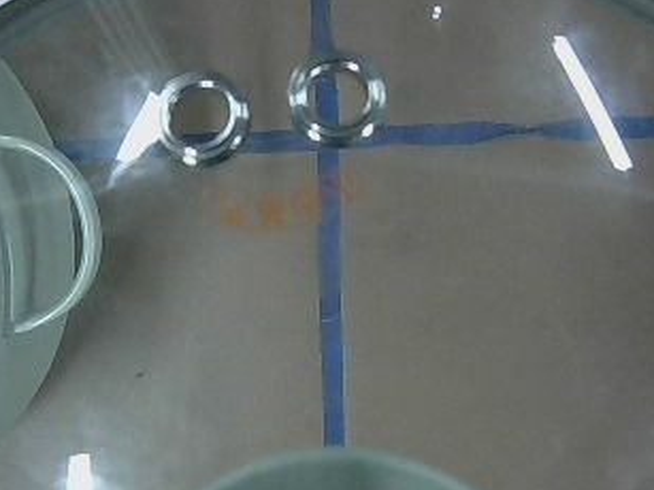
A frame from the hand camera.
nearer to lens (the spot at pixel (60, 165) / the spot at pixel (327, 354)): spot at pixel (60, 165)
depth reading for the spot at pixel (488, 335) (centimeters): 47.4
depth reading for the spot at pixel (243, 282) (centimeters): 46.8
3D distance between the spot at pixel (103, 371) and the spot at pixel (252, 382) (centimeters): 7.3
the spot at pixel (243, 282) ↔ the spot at pixel (60, 165) distance (centimeters): 14.8
the spot at pixel (103, 371) range from camera (centimeters): 47.3
